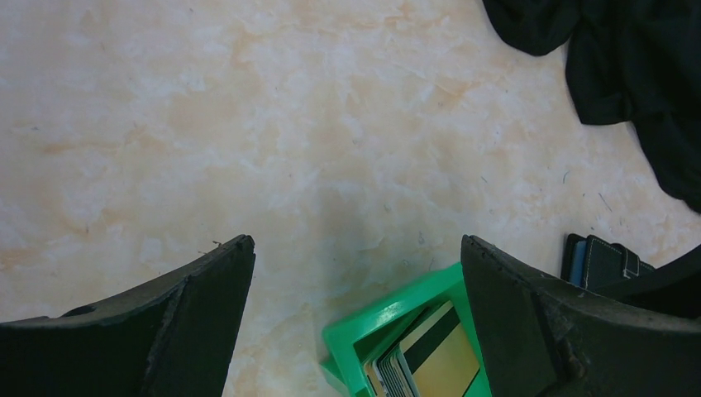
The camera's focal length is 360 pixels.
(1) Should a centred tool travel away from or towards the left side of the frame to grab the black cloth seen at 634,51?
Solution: away from
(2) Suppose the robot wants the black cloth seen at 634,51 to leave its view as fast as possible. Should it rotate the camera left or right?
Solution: left
